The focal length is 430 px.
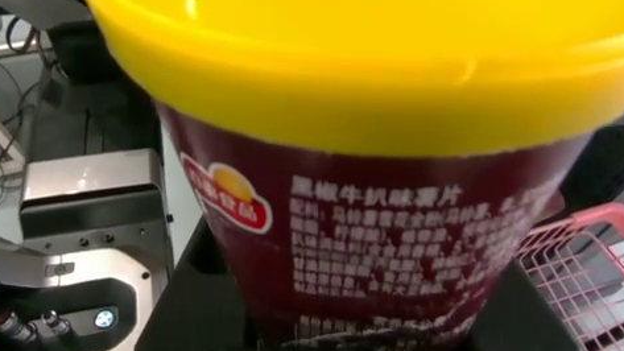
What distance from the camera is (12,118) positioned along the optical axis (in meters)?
1.677

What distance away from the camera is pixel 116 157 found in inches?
18.75

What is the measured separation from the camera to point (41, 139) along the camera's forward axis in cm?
48.2

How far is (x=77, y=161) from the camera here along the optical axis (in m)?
0.468

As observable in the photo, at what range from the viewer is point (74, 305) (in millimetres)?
399

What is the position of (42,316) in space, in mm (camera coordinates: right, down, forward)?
(-238, 124, 381)

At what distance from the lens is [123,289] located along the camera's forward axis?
40.5cm

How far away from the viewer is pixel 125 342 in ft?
1.267

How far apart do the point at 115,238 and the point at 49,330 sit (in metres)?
0.104

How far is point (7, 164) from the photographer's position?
1.541 meters

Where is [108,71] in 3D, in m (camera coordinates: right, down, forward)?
(-0.246, -0.126, 0.516)

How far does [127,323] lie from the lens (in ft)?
1.319

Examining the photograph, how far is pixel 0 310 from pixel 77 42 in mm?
292

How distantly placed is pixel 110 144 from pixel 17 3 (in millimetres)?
167

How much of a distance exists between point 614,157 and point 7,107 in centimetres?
201.2

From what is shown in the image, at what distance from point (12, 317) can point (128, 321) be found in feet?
0.305

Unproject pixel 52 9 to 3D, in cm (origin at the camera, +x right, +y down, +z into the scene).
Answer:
(-26.8, -17.1, 43.2)
